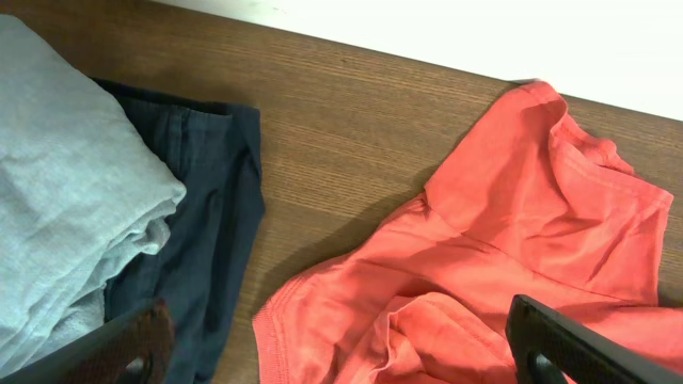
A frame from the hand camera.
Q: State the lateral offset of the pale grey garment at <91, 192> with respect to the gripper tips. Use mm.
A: Left by 144 millimetres.
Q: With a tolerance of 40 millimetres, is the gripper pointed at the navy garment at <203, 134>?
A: No.
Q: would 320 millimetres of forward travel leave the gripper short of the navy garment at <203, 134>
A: No.
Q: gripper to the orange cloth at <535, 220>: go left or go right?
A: Right.
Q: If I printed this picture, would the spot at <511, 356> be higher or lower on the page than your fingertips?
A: Lower.
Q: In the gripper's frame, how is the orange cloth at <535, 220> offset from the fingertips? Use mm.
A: Right by 161 millimetres, down by 75 millimetres and forward by 179 millimetres.
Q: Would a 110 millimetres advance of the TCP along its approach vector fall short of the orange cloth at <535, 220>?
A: Yes.
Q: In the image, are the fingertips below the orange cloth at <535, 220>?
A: Yes.
